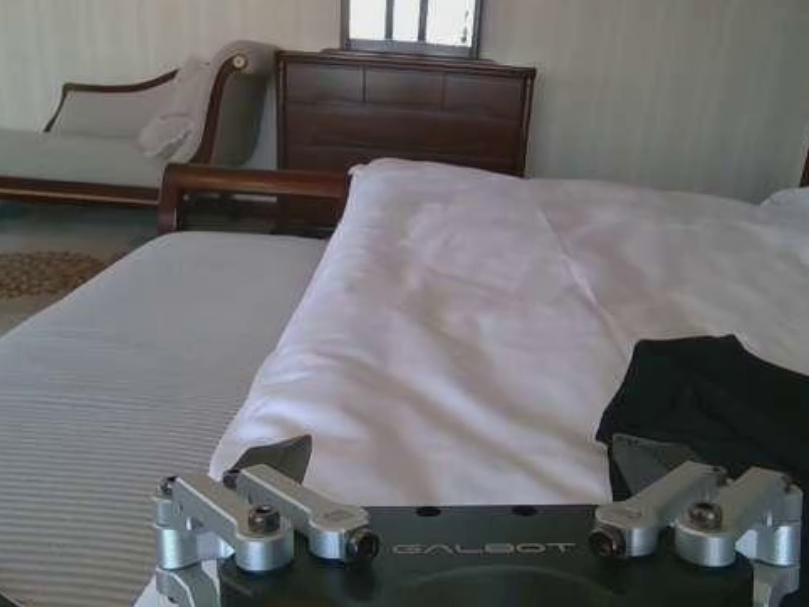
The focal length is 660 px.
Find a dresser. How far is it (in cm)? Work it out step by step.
Position in the image: (354, 108)
Endpoints: (278, 110), (530, 115)
Apparent size = √((530 - 278)² + (115 - 110)²) = 252 px
True size ≈ 110.8 cm
Distance = focal length · true size / apparent size = 660 · 110.8 / 252 = 290.2 cm
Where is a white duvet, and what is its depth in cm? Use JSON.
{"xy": [448, 359], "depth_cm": 55.3}
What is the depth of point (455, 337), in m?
0.601
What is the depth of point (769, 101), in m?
3.356
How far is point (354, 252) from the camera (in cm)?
87.3
